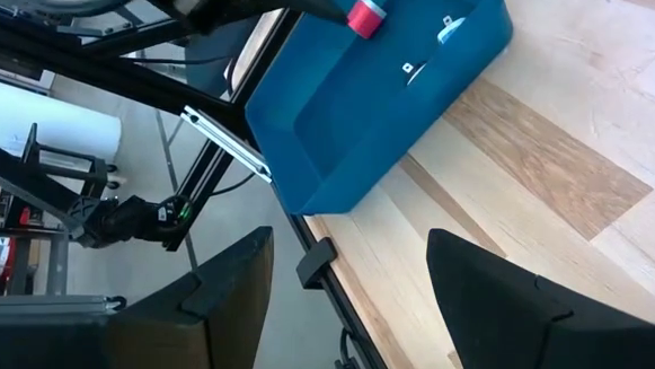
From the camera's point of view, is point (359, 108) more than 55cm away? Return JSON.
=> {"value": false}
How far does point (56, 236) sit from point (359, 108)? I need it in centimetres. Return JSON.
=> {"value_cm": 418.7}
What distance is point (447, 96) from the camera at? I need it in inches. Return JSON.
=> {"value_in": 12.5}
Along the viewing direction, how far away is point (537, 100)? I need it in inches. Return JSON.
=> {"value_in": 11.0}
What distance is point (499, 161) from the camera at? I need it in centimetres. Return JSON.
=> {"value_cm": 28.9}
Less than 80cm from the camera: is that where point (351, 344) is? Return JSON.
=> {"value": true}
